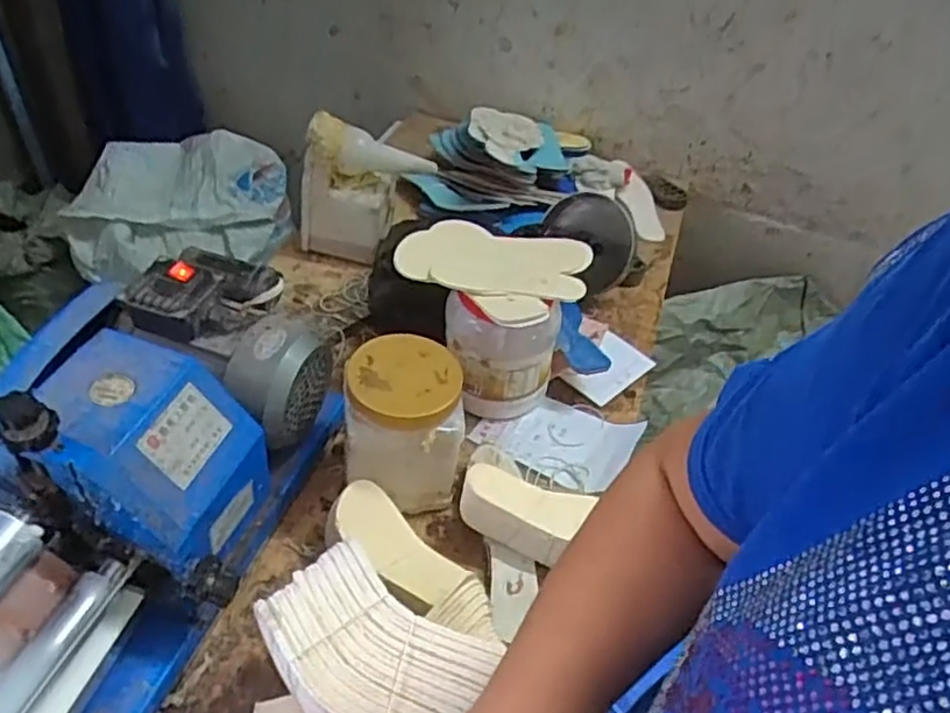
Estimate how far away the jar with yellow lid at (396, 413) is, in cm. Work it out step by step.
Edge pixels: (402, 334), (406, 514)
Real span ≈ 19.2 cm
Apparent span = √((406 - 402)² + (514 - 334)²) = 180 px
Focal length ≈ 720 px
Distance from the camera = focal length × real span / apparent span = 720 × 19.2 / 180 = 76.8 cm
